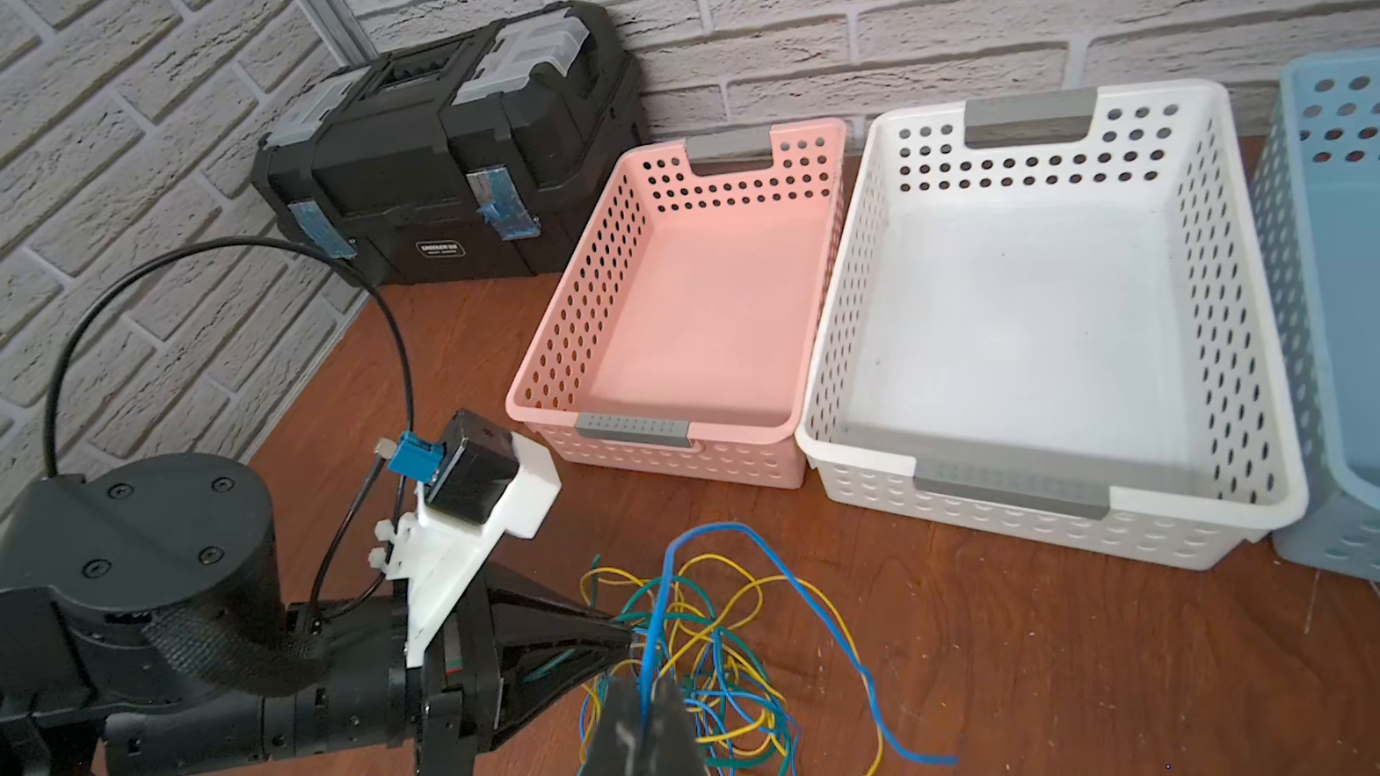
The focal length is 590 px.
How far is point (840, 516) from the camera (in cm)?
37.8
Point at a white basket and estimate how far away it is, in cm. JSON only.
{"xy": [1050, 384], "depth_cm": 37.9}
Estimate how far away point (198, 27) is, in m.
0.625
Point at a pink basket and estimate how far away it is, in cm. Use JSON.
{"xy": [664, 370], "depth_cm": 48.9}
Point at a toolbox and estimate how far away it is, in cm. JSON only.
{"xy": [441, 157], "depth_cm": 52.8}
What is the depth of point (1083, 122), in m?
0.416
